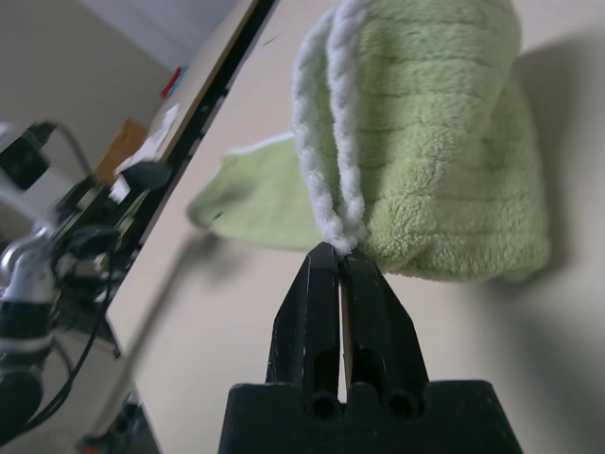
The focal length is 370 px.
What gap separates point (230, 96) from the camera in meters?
0.758

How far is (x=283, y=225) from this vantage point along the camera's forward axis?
29.6 centimetres

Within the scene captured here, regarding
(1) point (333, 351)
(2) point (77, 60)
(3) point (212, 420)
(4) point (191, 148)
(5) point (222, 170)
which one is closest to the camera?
(1) point (333, 351)

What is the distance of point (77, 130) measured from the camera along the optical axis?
2.219 metres

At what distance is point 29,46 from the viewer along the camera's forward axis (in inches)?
82.38

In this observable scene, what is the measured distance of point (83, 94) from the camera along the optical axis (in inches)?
87.84

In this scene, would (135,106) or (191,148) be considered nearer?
(191,148)

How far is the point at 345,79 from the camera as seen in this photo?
0.128m

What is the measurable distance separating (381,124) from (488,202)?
47mm

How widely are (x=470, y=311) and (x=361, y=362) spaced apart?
0.090 metres

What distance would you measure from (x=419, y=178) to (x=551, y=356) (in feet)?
0.238

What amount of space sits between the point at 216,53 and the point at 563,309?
1310mm

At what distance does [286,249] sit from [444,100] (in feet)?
0.583

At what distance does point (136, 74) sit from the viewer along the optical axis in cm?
237.9

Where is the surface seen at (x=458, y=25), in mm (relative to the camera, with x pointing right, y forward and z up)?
(57, 132, 73)

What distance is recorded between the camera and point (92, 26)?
2.247 metres

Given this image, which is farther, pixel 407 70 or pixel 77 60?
pixel 77 60

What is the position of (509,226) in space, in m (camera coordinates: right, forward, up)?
(0.074, 0.130, 0.001)

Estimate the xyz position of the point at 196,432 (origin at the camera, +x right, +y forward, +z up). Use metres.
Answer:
(-0.069, 0.253, -0.137)

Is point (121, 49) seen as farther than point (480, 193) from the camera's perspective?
Yes

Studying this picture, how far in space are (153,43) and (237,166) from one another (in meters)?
2.323

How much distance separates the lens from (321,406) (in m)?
0.068

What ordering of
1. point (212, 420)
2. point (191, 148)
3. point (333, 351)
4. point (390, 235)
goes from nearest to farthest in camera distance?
point (333, 351) → point (390, 235) → point (212, 420) → point (191, 148)
